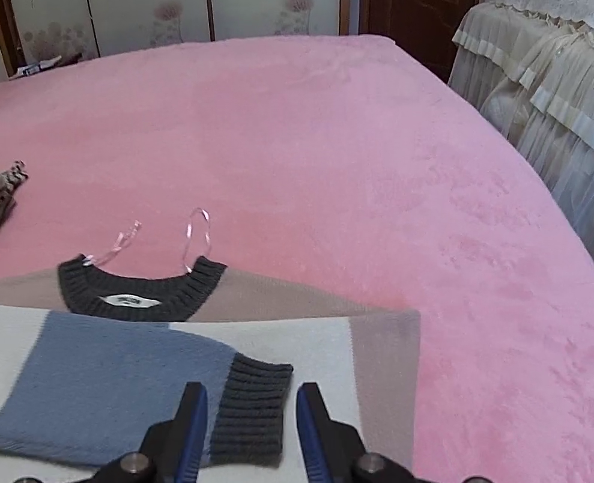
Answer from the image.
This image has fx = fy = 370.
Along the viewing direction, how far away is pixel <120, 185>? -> Approximately 18.5 in.
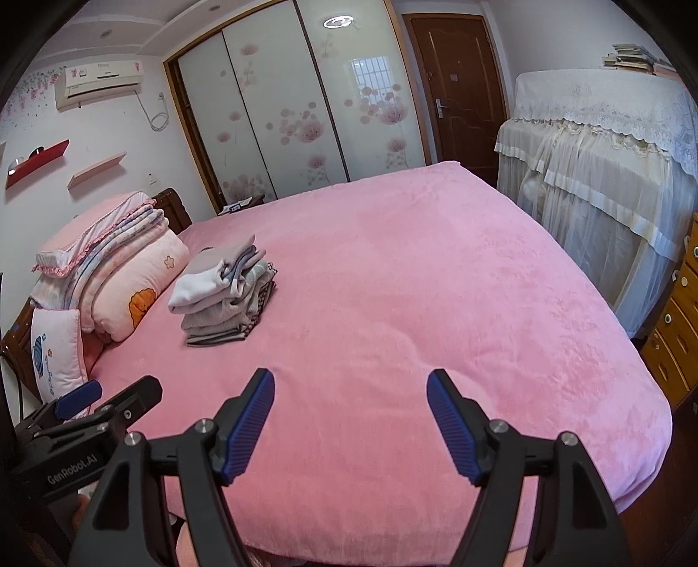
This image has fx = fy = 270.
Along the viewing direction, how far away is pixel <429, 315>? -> Approximately 20.5 in.
